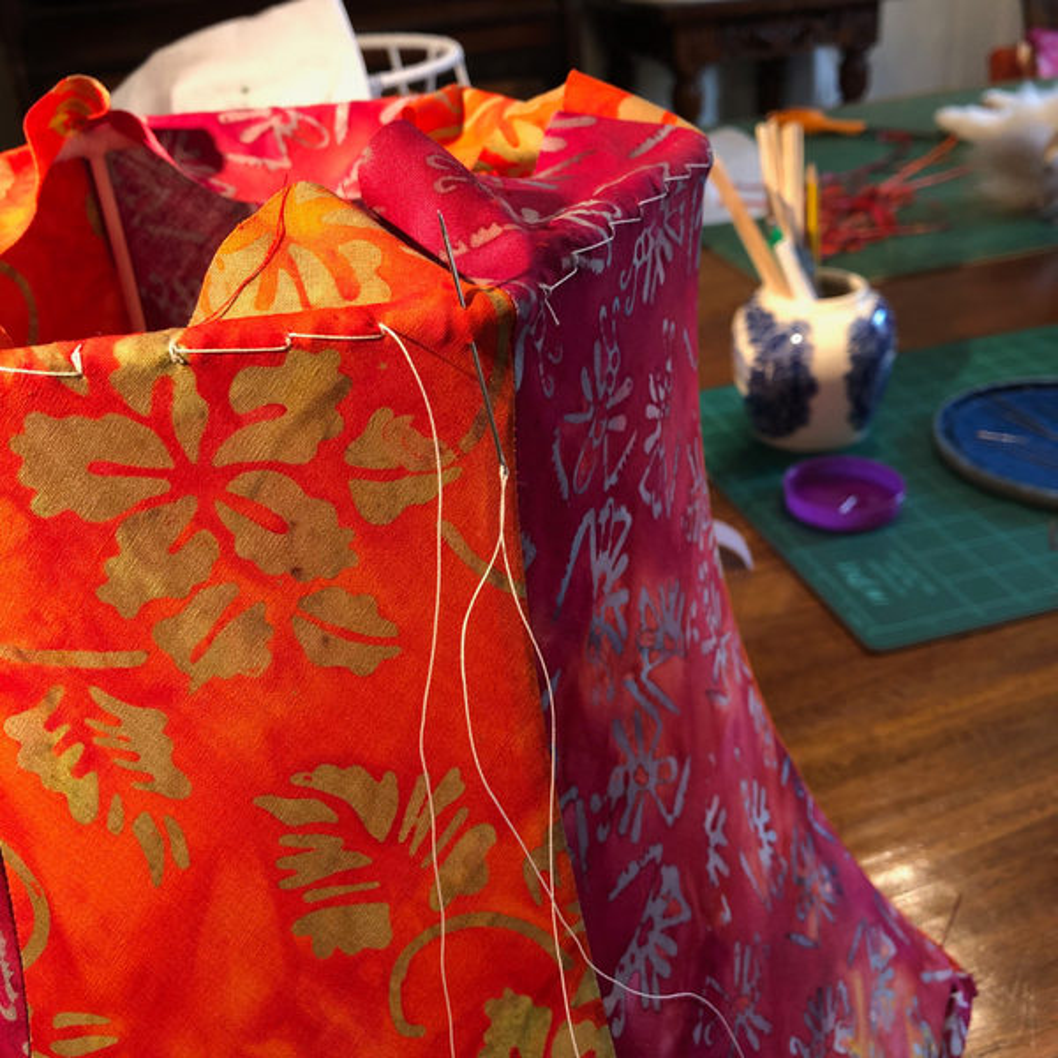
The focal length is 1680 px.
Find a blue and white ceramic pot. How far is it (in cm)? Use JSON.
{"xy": [813, 362], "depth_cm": 74.4}
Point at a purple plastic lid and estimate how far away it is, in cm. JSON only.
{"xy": [843, 492], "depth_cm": 73.9}
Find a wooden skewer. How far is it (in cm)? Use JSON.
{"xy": [748, 231], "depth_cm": 74.0}
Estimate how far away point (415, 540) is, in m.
0.409
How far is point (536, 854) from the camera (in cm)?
43.0
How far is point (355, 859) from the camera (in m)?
0.422
